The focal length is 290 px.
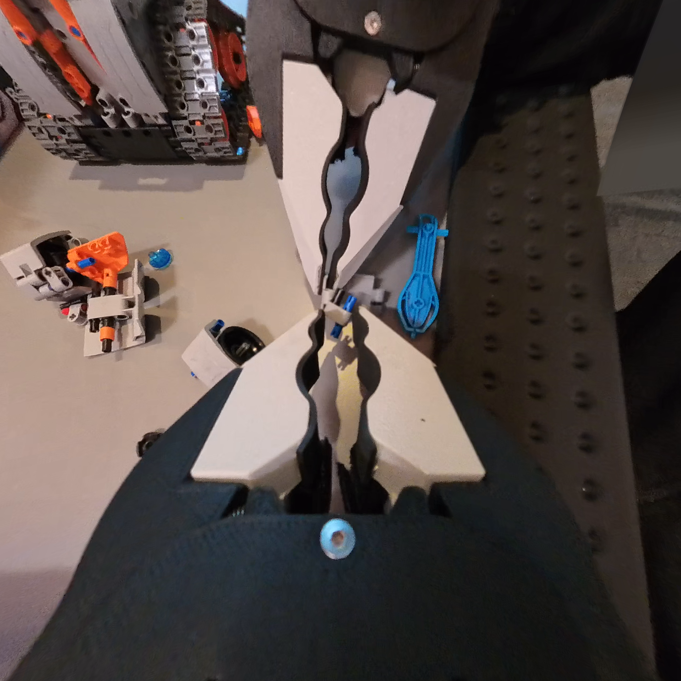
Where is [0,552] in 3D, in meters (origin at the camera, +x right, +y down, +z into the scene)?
(-0.189, 0.118, 0.159)

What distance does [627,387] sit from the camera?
198 mm

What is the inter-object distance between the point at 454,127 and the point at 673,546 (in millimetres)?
265

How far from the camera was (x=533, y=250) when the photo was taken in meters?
0.18

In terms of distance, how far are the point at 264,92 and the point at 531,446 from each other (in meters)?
0.20

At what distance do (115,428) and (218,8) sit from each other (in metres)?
0.30

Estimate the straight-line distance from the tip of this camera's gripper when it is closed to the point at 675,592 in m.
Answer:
0.26

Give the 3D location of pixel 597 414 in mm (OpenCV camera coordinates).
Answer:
(131, 38, 146)

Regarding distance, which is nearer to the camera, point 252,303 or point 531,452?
point 531,452

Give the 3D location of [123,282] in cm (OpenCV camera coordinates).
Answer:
(-15.9, -4.3, 21.0)

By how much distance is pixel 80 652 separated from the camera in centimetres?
3.8

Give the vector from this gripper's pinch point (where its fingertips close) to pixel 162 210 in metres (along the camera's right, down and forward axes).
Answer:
(-0.144, -0.090, 0.080)

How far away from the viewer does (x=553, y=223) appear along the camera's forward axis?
0.602 feet

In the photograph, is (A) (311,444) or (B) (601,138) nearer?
(A) (311,444)

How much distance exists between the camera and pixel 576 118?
0.21 metres

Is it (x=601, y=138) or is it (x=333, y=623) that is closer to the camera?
(x=333, y=623)

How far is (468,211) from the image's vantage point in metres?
0.19

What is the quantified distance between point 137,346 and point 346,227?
0.16 m

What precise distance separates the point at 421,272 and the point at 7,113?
0.40 metres

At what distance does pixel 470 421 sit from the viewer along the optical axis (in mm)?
75

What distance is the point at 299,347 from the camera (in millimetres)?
104

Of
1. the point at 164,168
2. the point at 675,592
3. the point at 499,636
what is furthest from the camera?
the point at 164,168

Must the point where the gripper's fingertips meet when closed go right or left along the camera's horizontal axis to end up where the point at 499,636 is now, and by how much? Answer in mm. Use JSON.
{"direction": "right", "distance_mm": 22}

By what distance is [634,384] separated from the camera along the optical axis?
0.20 meters

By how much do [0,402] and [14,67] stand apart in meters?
0.21

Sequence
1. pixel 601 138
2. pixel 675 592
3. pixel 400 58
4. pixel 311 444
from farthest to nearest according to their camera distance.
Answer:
pixel 601 138
pixel 675 592
pixel 400 58
pixel 311 444

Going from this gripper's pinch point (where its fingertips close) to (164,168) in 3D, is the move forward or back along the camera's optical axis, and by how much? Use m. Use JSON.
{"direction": "forward", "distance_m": 0.095}
